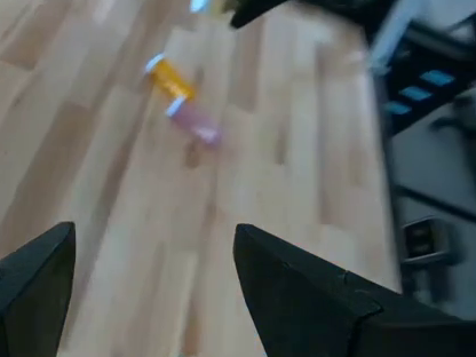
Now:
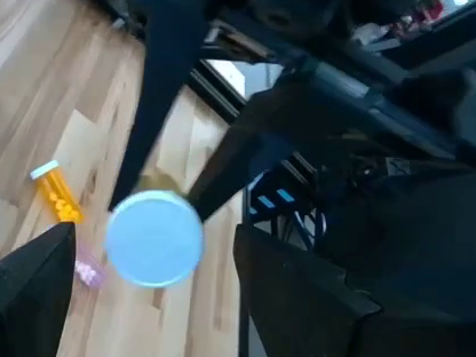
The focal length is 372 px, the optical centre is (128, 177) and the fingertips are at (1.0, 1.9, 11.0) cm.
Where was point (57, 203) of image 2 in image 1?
[171, 88]
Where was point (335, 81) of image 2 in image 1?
out of view
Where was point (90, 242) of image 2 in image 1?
[208, 110]
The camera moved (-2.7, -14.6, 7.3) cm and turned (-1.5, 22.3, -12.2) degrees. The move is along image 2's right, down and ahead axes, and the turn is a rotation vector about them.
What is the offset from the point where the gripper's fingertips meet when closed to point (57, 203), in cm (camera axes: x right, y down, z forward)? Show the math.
In image 1: (171, 88)
Lens distortion: small
With the camera's turn undone = (171, 88) rotated by (1.5, -22.3, 12.2) degrees = (44, 71)
Shift in y = 71 - 203 = -132 px
Pixels from centre = 71 - 177 = -106 px
Depth = (focal length × move down - pixels from centre × move ahead) / shift = (372 × (-14.6) - (-106) × 7.3) / (-132) = (-5431.2 - (-773.8)) / (-132) = -4657.4 / (-132) = 35.3 cm
Right of the camera = (x - centre x) × depth / focal length = (57 - 128) × 35.3 / 372 = -6.7 cm
Down from the camera = (y - centre y) × depth / focal length = (203 - 177) × 35.3 / 372 = 2.5 cm
Offset = (right, down, depth) - fingertips = (-6.7, 2.5, 35.3) - (1.0, 1.9, 11.0) = (-7.7, 0.6, 24.3) cm
Between the fingers? no
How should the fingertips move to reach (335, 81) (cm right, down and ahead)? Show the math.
In image 1: out of view, so can't triangulate
Depth ≈ 13.4 cm
Right of the camera = (x - centre x) × depth / focal length = (335 - 128) × 13.4 / 372 = 7.5 cm
Down from the camera = (y - centre y) × depth / focal length = (81 - 177) × 13.4 / 372 = -3.5 cm
Offset = (right, down, depth) - fingertips = (7.5, -3.5, 13.4) - (1.0, 1.9, 11.0) = (6.5, -5.4, 2.4) cm
Between the fingers? no
